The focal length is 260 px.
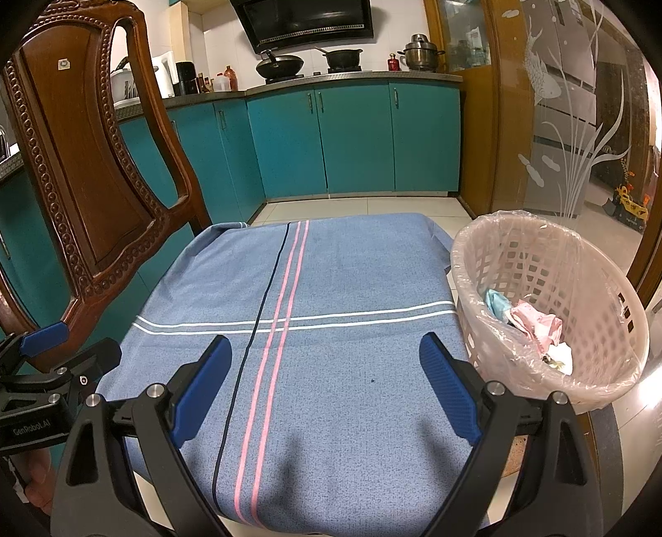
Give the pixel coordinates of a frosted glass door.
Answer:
(560, 123)

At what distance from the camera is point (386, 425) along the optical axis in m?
0.16

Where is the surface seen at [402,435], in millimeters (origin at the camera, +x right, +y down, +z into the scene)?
(52, 122, 153)

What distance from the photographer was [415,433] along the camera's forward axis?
0.498 ft

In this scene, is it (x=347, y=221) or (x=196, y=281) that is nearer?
(x=196, y=281)

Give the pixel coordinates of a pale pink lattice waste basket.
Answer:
[597,326]

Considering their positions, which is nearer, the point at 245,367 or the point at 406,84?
the point at 245,367

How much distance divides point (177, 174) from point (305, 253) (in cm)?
28.1

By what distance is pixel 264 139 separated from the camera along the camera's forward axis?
1.39m

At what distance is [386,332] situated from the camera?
0.23m

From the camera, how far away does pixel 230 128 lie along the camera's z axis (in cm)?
113.1

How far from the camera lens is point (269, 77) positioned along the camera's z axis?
128.6 cm

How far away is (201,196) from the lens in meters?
0.43

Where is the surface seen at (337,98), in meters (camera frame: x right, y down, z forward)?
(0.039, -0.948, 1.200)

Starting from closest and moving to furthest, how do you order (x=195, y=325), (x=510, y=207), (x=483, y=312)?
1. (x=483, y=312)
2. (x=195, y=325)
3. (x=510, y=207)

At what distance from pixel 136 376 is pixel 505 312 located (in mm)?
465

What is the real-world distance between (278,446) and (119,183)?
375 mm

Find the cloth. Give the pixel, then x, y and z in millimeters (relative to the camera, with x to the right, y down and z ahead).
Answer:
(331,289), at (1, 24, 295)

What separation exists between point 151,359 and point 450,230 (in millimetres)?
1302

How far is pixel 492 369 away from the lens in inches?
6.52
